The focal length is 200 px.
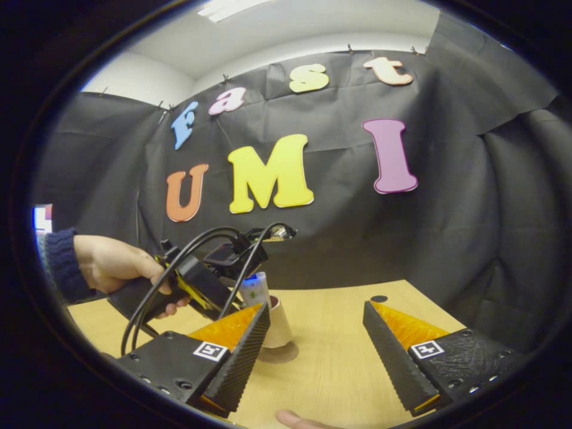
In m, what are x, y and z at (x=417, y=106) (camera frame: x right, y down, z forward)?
(0.478, -0.487, 0.490)

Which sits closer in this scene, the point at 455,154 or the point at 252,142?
the point at 455,154

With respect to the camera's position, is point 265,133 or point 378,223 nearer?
point 378,223

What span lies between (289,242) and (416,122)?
693mm

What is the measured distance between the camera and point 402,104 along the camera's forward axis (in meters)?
0.519

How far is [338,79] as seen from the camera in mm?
661

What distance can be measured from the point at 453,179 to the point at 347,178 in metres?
0.388

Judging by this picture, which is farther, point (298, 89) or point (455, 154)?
point (298, 89)

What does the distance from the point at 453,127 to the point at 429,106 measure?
13.6cm

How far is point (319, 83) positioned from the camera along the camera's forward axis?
27.36 inches

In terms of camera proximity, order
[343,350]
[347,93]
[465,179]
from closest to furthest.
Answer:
[343,350] → [465,179] → [347,93]

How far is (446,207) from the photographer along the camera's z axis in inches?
18.68

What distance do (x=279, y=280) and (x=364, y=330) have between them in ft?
1.400

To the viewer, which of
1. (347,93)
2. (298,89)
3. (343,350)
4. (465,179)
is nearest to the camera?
(343,350)

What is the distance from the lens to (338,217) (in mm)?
615

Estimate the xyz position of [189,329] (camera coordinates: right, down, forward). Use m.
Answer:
(-0.274, 0.335, 0.371)

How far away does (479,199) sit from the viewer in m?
0.406

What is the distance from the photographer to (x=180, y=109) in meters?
1.064

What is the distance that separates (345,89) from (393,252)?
0.797 metres

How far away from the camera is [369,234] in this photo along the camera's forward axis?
588 millimetres

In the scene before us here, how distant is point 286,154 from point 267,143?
0.118 metres

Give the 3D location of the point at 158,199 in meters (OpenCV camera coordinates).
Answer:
(-0.781, -0.107, 0.973)

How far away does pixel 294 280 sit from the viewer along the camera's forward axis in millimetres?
687
